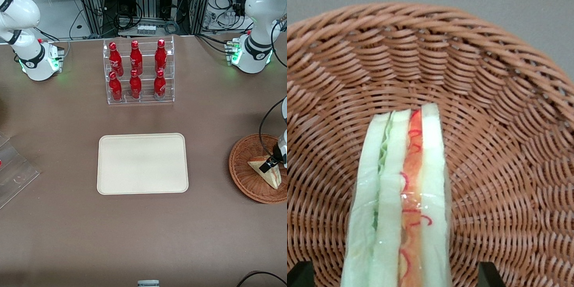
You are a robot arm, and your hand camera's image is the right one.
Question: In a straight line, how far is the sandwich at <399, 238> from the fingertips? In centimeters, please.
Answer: 3.1 centimeters

